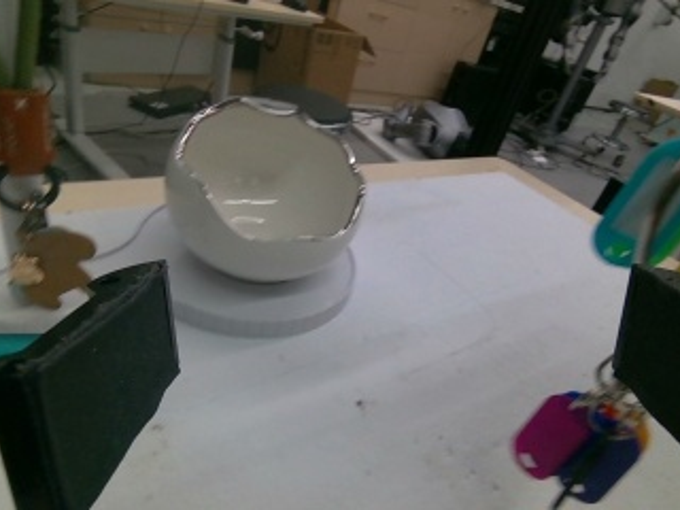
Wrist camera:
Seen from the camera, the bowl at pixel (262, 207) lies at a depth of 37.3 cm.
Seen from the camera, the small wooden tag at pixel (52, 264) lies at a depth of 24.2 cm.
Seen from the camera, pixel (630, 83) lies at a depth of 397.3 cm.
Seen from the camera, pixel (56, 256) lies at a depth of 23.9 cm.
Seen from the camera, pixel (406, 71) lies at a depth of 315.6 cm.
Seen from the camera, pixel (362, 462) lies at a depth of 25.0 cm.
